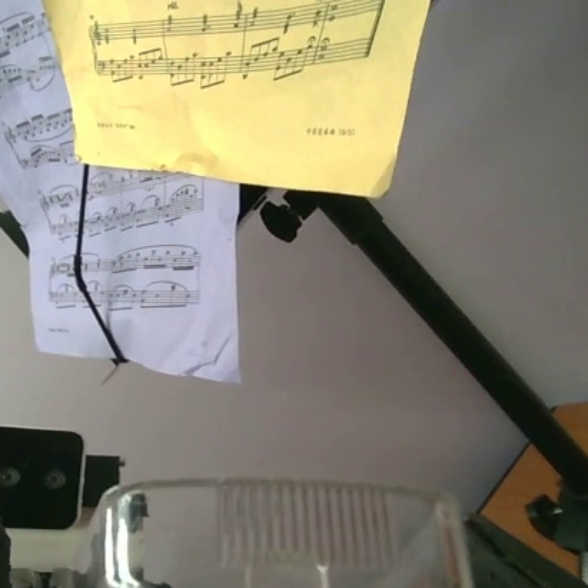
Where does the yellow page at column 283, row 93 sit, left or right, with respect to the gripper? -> right
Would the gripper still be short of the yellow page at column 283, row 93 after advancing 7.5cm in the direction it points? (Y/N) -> Y
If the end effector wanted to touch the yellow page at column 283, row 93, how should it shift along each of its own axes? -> right by 2.1cm, up by 5.7cm, forward by 17.7cm
